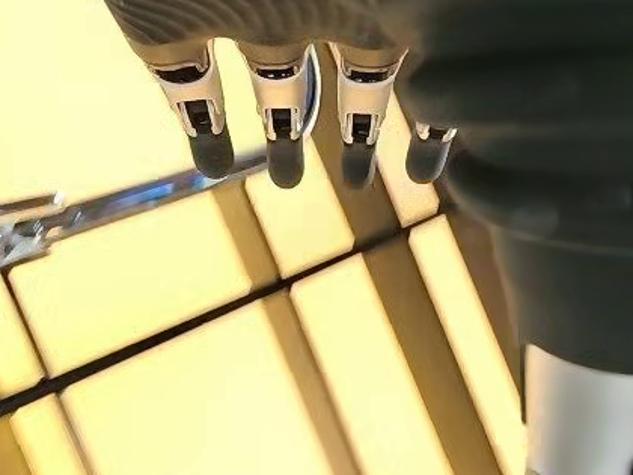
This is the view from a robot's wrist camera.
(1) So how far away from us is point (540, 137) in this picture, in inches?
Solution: 2
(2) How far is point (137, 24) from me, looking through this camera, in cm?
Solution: 9
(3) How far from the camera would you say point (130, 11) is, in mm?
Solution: 90
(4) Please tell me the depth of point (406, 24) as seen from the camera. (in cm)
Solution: 6
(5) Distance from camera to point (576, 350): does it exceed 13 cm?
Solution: no
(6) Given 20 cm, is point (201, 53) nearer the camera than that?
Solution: yes
